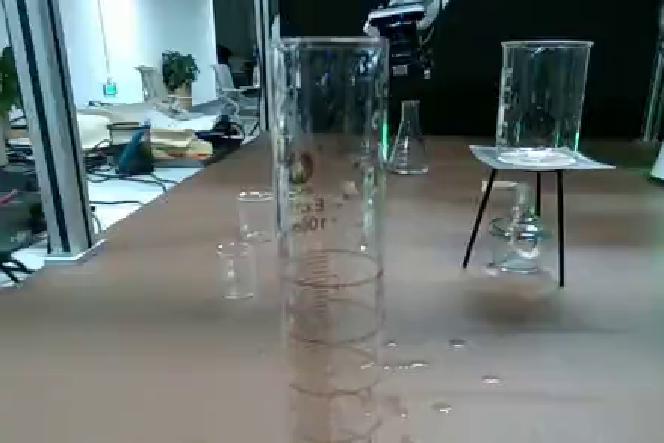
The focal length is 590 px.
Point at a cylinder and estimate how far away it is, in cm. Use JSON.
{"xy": [328, 130], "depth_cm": 14.9}
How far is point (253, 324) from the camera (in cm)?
54.8
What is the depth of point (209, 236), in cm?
80.0
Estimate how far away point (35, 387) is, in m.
0.440
